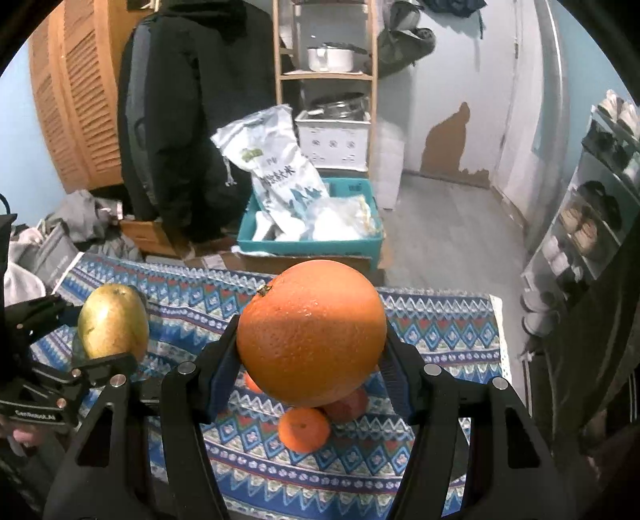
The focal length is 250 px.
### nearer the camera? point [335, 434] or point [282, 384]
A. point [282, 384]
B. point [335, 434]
A.

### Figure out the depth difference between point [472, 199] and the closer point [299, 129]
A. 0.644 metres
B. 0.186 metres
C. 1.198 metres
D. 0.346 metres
A.

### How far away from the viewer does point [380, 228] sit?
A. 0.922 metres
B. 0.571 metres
B.

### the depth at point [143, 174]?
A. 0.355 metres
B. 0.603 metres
B.

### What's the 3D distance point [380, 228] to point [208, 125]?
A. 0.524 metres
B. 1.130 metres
A.

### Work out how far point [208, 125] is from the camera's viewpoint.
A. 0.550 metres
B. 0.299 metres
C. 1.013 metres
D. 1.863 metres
A.

